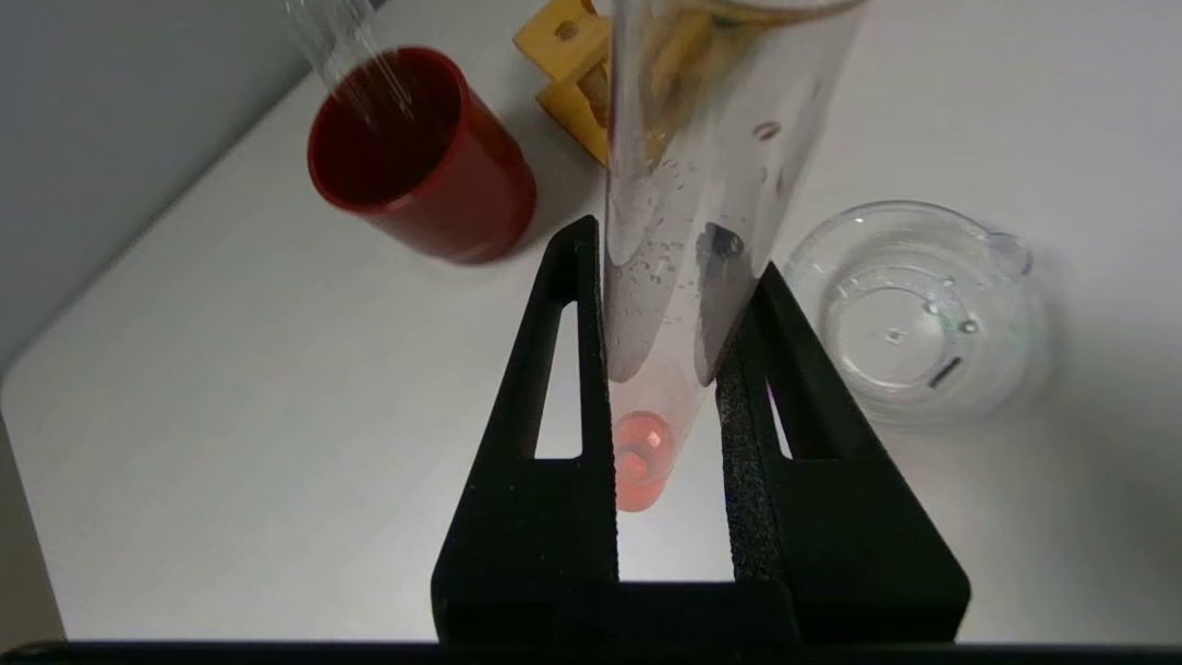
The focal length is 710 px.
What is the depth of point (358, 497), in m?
0.36
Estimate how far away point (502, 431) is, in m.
0.09
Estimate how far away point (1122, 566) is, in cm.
24.8
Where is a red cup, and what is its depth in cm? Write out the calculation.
Location: (386, 172)
Edge pixels: (327, 97), (533, 208)
Span in the image = sqrt((533 - 327)^2 + (208 - 97)^2) = 234 px
Actual span: about 11.1 cm
Depth = focal length * actual span / span in the image = 710 * 11.1 / 234 = 33.7 cm
